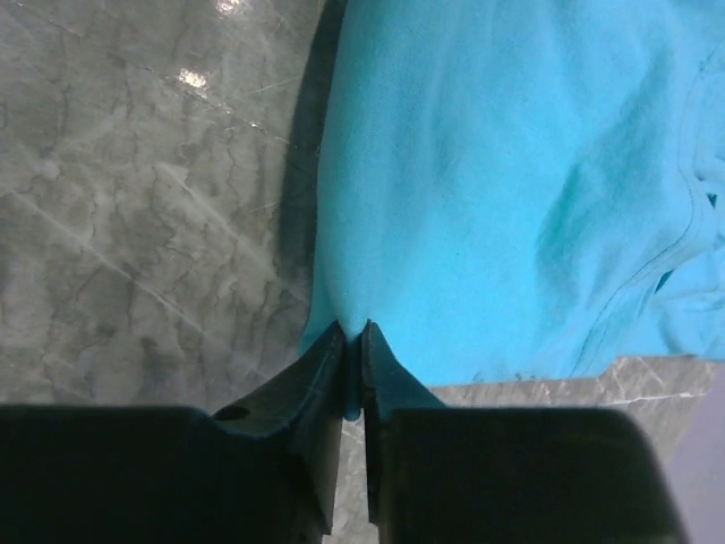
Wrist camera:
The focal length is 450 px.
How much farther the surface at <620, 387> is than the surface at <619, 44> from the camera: 14 centimetres.
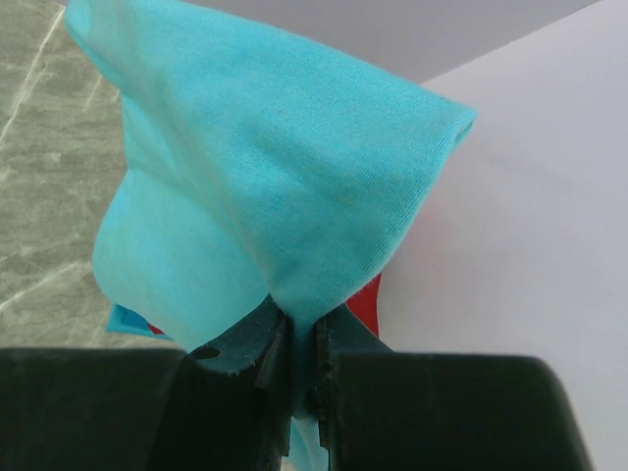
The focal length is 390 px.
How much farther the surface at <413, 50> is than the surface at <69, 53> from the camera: 8 centimetres.
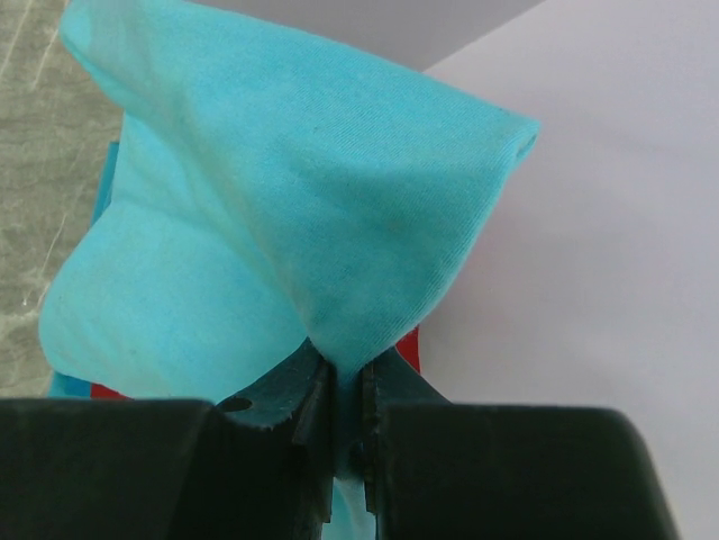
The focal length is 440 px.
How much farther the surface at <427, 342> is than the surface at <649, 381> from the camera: 16 centimetres.
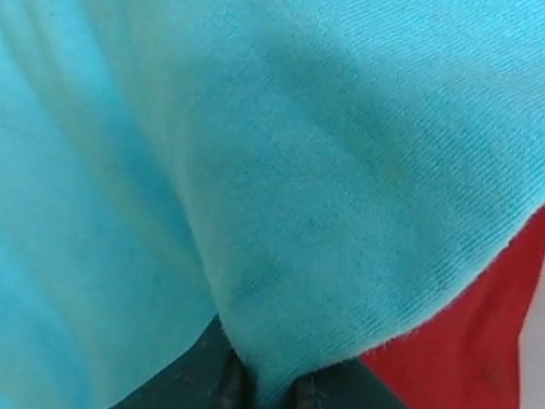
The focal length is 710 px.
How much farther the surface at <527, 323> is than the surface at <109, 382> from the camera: 29 centimetres.
